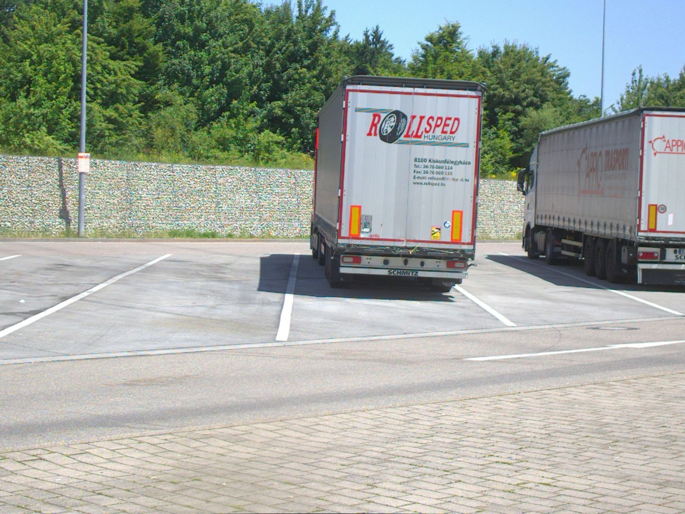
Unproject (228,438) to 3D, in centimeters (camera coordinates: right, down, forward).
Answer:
(-71, 113, 917)

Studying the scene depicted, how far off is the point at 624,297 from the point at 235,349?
45.3 ft

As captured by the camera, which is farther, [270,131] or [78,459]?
[270,131]

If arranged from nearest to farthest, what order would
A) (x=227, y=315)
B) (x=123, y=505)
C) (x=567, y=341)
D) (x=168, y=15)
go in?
(x=123, y=505), (x=567, y=341), (x=227, y=315), (x=168, y=15)

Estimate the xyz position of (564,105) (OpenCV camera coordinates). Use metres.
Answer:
(10.52, -7.13, 69.69)

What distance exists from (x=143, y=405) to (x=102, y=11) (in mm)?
45295

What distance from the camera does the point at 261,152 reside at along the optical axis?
2280 inches

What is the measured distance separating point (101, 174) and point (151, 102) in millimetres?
7310

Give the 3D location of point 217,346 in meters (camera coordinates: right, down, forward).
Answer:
(-1.55, 1.11, 18.21)

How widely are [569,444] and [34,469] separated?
3.44 metres

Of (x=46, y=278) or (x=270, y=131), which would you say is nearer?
(x=46, y=278)

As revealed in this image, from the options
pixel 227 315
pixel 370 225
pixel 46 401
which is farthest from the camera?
pixel 370 225

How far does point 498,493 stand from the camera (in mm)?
7789

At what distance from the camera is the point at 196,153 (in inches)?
2192

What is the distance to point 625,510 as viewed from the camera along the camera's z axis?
7.47 meters

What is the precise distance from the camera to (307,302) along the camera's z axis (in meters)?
25.3

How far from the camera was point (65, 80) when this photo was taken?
168 ft

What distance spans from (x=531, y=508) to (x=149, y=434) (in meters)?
3.63

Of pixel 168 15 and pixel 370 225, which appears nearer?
pixel 370 225

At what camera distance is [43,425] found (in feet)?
34.7

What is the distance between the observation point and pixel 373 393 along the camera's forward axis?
1277cm

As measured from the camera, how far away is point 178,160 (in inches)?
2081

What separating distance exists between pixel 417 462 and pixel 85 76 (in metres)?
46.0
